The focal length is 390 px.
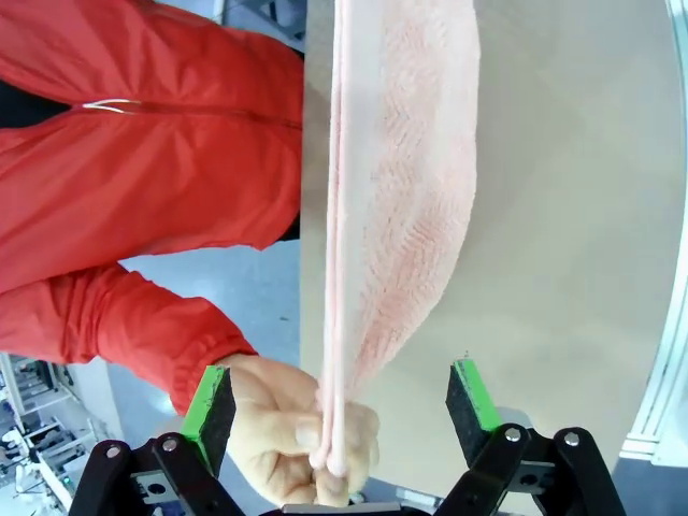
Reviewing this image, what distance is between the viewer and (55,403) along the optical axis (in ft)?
12.456

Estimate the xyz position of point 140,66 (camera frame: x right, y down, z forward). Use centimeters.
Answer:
(-24.0, -23.4, 37.6)

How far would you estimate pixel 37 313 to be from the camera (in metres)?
0.372

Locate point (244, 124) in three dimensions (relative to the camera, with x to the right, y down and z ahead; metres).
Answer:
(-0.142, -0.201, 0.524)

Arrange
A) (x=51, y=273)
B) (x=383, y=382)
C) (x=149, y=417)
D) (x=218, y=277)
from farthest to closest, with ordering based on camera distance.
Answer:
(x=149, y=417) > (x=218, y=277) > (x=383, y=382) > (x=51, y=273)

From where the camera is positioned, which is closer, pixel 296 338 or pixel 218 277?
pixel 296 338

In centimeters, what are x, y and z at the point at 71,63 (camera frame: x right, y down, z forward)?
(-30.0, -22.1, 31.4)

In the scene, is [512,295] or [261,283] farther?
[261,283]

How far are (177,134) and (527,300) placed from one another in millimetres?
520

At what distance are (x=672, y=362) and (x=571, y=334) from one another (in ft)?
0.964

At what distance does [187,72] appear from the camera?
42.9 cm

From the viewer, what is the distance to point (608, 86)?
40.1cm

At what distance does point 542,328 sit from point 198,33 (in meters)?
0.630

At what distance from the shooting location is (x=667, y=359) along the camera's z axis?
52.3cm

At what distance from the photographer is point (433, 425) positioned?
616mm

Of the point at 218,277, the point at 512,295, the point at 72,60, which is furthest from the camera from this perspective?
the point at 218,277

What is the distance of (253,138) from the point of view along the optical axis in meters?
0.544

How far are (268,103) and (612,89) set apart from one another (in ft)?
1.660

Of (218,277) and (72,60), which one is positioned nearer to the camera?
(72,60)

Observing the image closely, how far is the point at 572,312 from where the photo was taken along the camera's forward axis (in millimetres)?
483

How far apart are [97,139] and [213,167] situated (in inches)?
6.78

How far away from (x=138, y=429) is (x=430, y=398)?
3334 mm

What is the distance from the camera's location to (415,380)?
2.028 ft
